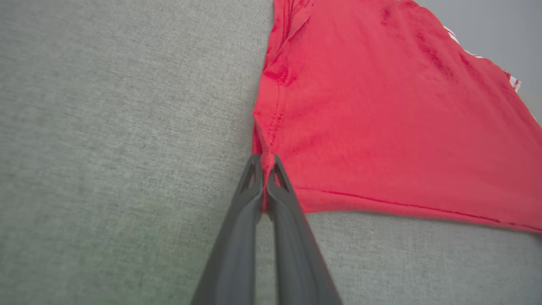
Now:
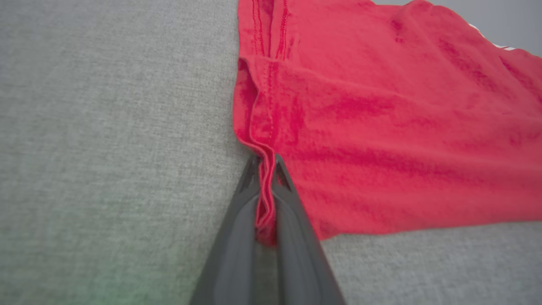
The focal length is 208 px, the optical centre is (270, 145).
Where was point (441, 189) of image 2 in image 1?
[380, 97]
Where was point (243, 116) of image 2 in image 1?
[271, 32]
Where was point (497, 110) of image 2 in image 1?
[438, 75]
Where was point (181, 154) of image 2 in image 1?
[235, 39]
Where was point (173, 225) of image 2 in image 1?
[229, 65]
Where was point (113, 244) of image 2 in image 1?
[199, 65]
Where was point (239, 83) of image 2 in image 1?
[270, 16]
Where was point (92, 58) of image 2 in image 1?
out of view
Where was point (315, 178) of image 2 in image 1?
[306, 70]
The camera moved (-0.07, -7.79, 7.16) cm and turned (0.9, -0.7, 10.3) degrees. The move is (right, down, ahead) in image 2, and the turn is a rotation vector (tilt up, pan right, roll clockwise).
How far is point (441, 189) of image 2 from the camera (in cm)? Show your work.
Same point in image 1: (380, 97)
Lens distortion: small
Corrected for the turn = (380, 97) rotated by (-0.9, 0.7, -10.3) degrees = (373, 81)
Shift in y = 81 - 189 = -108 px
Pixels from centre = 81 - 145 = -64 px
Depth = (focal length * move down - pixels from centre * move ahead) / shift = (208 * (-7.79) - (-64) * 7.16) / (-108) = (-1620.32 - (-458.24)) / (-108) = -1162.08 / (-108) = 10.8 cm
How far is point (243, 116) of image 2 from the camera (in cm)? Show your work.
Same point in image 1: (271, 32)
Lens distortion: small
Corrected for the turn = (271, 32) rotated by (-0.9, 0.7, -10.3) degrees = (254, 38)
Shift in y = 38 - 116 = -78 px
Pixels from centre = 38 - 145 = -107 px
Depth = (focal length * move down - pixels from centre * move ahead) / shift = (208 * (-7.79) - (-107) * 7.16) / (-78) = (-1620.32 - (-766.12)) / (-78) = -854.2 / (-78) = 11.0 cm
